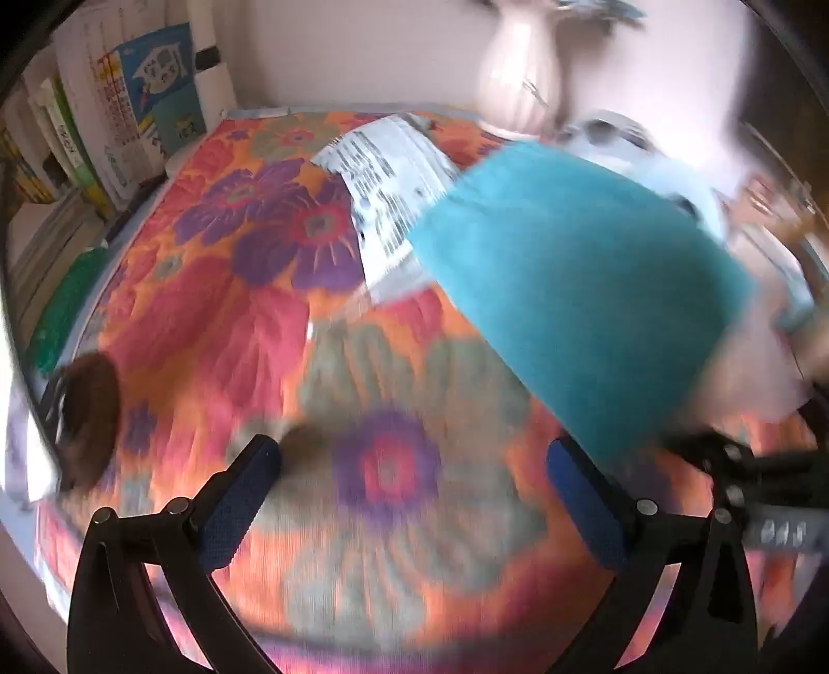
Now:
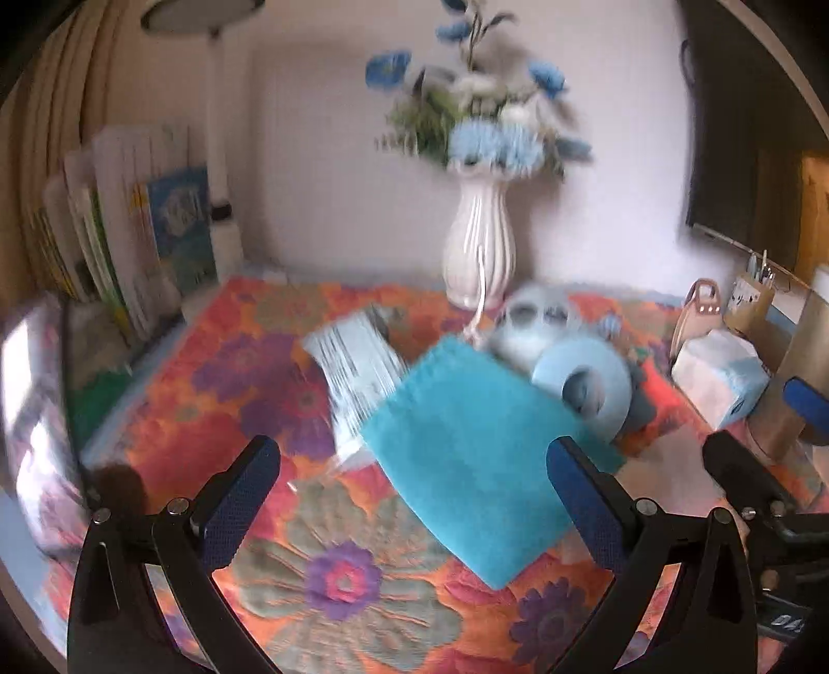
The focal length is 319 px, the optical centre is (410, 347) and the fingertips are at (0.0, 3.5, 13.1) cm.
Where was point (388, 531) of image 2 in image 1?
[444, 389]
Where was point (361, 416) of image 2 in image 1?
[400, 226]
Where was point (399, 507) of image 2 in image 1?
[457, 353]
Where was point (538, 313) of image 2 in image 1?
[617, 132]
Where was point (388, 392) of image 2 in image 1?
[440, 194]
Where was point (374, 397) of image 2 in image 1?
[418, 202]
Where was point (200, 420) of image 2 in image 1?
[182, 273]
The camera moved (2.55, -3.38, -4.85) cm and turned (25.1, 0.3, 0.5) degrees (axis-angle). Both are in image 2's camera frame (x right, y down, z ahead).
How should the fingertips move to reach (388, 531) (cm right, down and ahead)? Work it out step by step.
In image 1: (444, 389)
Lens distortion: significant, but it mostly cancels in the depth
With the camera's turn undone = (444, 389) rotated by (-25.1, -0.3, -0.5) degrees = (449, 551)
Parallax in x = 449 − 388 = 61 px
Pixels from centre = 449 − 410 = 39 px
Depth = (focal length × move right − pixels from centre × move ahead) / parallax = (319 × 2.55 − 39 × (-4.85)) / 61 = (813.45 − (-189.15)) / 61 = 1002.6 / 61 = 16.4 cm
Right of the camera ≈ -1.3 cm
Down from the camera ≈ 10.8 cm
From the fingertips = (right, down, depth) − fingertips = (-1.3, 10.8, 16.4) − (0.0, 3.5, 13.1) = (-1.3, 7.3, 3.3) cm
Would the fingertips close on that exact spot? no
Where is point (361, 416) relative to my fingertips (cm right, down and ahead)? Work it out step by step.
In image 1: (400, 226)
Lens distortion: too large to triangulate
Depth ≈ 19.7 cm
Right of the camera ≈ -3.1 cm
Down from the camera ≈ 4.4 cm
From the fingertips = (right, down, depth) − fingertips = (-3.1, 4.4, 19.7) − (0.0, 3.5, 13.1) = (-3.1, 0.9, 6.6) cm
Would the fingertips close on that exact spot? no
